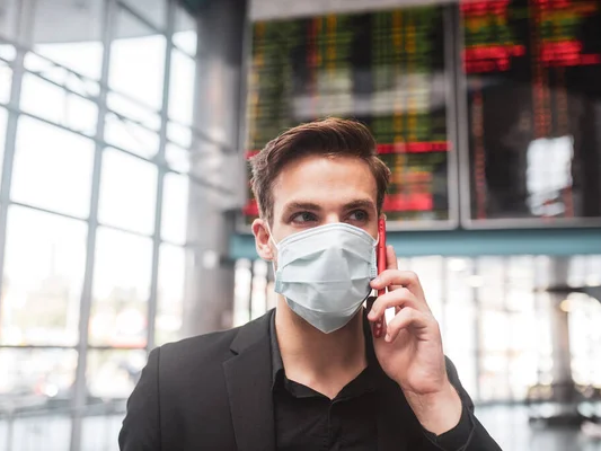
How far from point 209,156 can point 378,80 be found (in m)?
1.37

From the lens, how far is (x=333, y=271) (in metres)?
1.47

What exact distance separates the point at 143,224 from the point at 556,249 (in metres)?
2.78

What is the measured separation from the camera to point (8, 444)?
309 cm

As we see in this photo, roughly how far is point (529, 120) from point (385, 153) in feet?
3.25

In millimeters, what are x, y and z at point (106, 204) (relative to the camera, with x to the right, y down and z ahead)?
(-1234, -133, 3849)

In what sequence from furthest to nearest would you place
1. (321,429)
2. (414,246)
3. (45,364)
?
(414,246), (45,364), (321,429)

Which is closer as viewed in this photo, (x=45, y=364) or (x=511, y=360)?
(x=45, y=364)

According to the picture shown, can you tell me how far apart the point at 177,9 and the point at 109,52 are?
0.91m

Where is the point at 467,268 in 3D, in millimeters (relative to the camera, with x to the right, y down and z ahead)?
(1173, 305, 4249)

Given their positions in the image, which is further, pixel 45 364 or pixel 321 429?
pixel 45 364

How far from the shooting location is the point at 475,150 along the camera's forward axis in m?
4.09

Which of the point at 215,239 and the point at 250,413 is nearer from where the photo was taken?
the point at 250,413

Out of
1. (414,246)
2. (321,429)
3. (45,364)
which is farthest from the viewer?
(414,246)

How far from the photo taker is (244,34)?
4625mm

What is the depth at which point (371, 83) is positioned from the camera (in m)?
4.34

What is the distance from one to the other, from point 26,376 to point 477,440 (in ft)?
8.82

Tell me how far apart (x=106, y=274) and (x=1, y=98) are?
1.26 metres

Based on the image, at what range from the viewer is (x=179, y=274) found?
14.4ft

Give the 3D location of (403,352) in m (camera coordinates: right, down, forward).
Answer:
(0.25, 0.30, 1.45)

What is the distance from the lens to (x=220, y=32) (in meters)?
4.68

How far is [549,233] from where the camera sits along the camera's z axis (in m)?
3.95

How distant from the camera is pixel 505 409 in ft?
13.8
